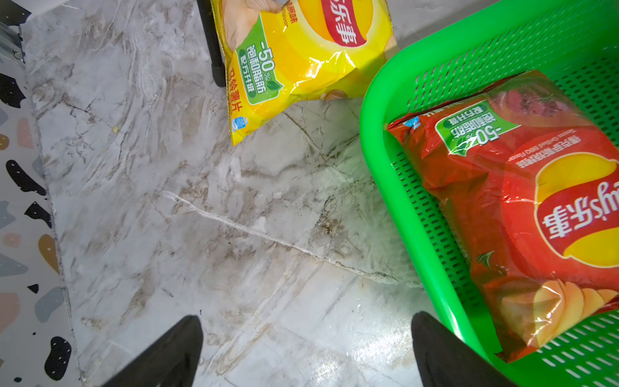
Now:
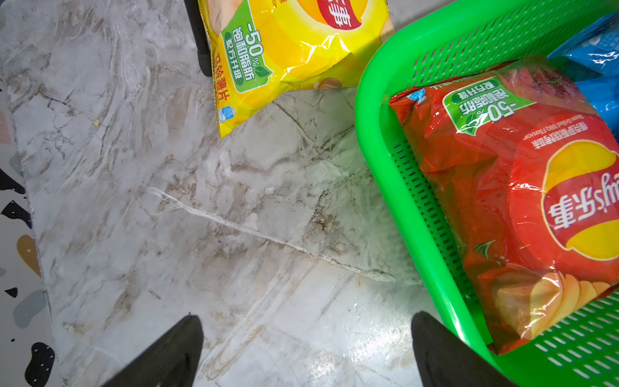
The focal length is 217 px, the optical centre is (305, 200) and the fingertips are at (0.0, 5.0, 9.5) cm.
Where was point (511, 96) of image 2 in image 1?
[498, 120]
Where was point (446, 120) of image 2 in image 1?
[439, 143]
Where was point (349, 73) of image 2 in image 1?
[354, 85]
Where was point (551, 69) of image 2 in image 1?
[543, 87]
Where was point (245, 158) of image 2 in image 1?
[255, 165]
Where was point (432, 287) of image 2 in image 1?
[431, 290]
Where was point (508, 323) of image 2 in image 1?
[514, 331]
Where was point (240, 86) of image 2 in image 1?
[252, 99]
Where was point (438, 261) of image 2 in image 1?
[437, 266]
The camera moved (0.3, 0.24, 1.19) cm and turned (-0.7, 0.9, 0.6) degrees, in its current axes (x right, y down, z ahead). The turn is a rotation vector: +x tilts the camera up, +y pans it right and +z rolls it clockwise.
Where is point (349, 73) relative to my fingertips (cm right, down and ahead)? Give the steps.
Match in image 1: (354, 85)
Lens distortion: small
Without the rotation = (354, 85) rotated by (0.7, -0.9, -0.6) degrees = (350, 81)
Parallax in y = 81 - 73 = 8 px, too small to triangulate
Estimated depth ≈ 21.7 cm
Right of the camera ≈ 4.4 cm
Down from the camera ≈ -12.0 cm
From the fingertips = (right, down, depth) - fingertips = (4.4, -12.0, 21.7) - (0.0, 5.0, 9.5) = (4.4, -17.0, 12.2) cm
Between the fingers? no
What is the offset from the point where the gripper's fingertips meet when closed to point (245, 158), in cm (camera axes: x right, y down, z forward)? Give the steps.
Match in image 1: (255, 165)
Lens distortion: small
Without the rotation = (255, 165) rotated by (0.7, -0.9, -0.6) degrees = (251, 163)
Parallax in x = 251 - 245 = 6 px, too small to triangulate
Estimated depth ≈ 25.1 cm
Right of the camera ≈ -6.9 cm
Down from the camera ≈ -4.6 cm
From the fingertips = (right, down, depth) - fingertips = (-6.9, -4.6, 25.1) - (0.0, 5.0, 9.5) = (-6.9, -9.6, 15.6) cm
Between the fingers? no
